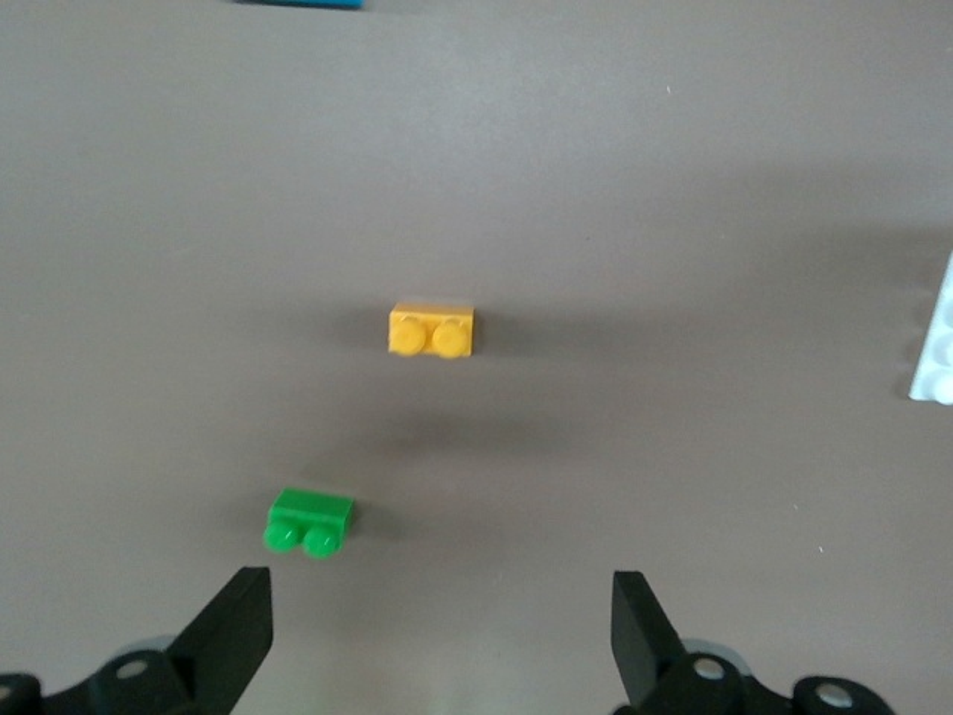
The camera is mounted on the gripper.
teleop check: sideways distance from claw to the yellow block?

left 1.4 inches

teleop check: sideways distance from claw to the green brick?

left 5.1 inches

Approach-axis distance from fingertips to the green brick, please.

approx. 12.0 inches

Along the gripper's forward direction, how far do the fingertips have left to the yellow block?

approx. 11.1 inches

